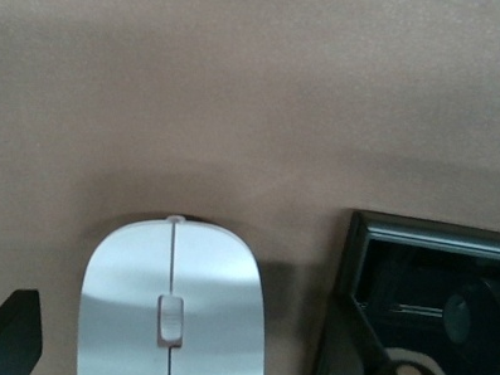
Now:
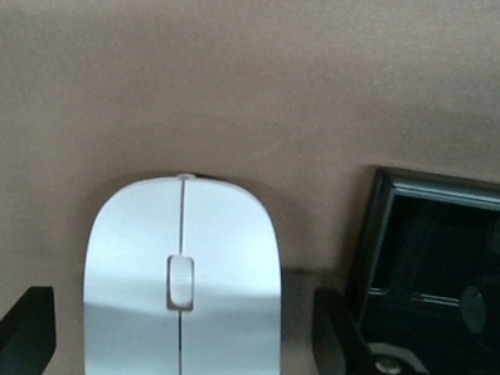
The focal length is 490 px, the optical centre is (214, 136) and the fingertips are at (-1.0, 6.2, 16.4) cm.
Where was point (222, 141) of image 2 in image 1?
[210, 185]
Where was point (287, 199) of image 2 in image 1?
[271, 239]
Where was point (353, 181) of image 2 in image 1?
[331, 222]
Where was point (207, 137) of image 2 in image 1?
[196, 181]
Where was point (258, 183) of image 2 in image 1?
[244, 224]
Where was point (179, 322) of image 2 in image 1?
[169, 357]
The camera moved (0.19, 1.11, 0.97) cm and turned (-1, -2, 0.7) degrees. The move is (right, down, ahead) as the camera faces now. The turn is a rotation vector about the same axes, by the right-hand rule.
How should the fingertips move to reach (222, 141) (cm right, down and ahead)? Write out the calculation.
Match in image 1: (210, 185)
Lens distortion: small
With the camera's turn undone = (210, 185) rotated by (1, 2, -0.7) degrees = (228, 176)
Parallax in y = 176 - 141 = 35 px
Pixels from centre = 176 - 136 = 40 px
Depth = (focal length · move down - pixels from centre · move ahead) / parallax = (490 · 1.11 - 40 · 0.97) / 35 = (543.9 - 38.8) / 35 = 505.1 / 35 = 14.4 cm
Right of the camera = (x - centre x) · depth / focal length = (222 - 214) · 14.4 / 490 = 0.2 cm
Down from the camera = (y - centre y) · depth / focal length = (141 - 136) · 14.4 / 490 = 0.1 cm
Offset = (right, down, depth) - fingertips = (0.2, 0.1, 14.4) - (-1.0, 6.2, 16.4) = (1.2, -6.1, -2.0) cm
Would the fingertips close on that exact spot? no
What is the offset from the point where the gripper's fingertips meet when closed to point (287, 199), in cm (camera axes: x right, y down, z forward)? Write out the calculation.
Match in image 1: (271, 239)
Lens distortion: small
With the camera's turn undone = (271, 239) rotated by (1, 2, -0.7) degrees = (289, 230)
Parallax in y = 230 - 199 = 31 px
Pixels from centre = 230 - 136 = 94 px
Depth = (focal length · move down - pixels from centre · move ahead) / parallax = (490 · 1.11 - 94 · 0.97) / 31 = (543.9 - 91.18) / 31 = 452.72 / 31 = 14.6 cm
Right of the camera = (x - centre x) · depth / focal length = (287 - 214) · 14.6 / 490 = 2.2 cm
Down from the camera = (y - centre y) · depth / focal length = (199 - 136) · 14.6 / 490 = 1.9 cm
Offset = (right, down, depth) - fingertips = (2.2, 1.9, 14.6) - (-1.0, 6.2, 16.4) = (3.2, -4.3, -1.8) cm
Would the fingertips close on that exact spot? no
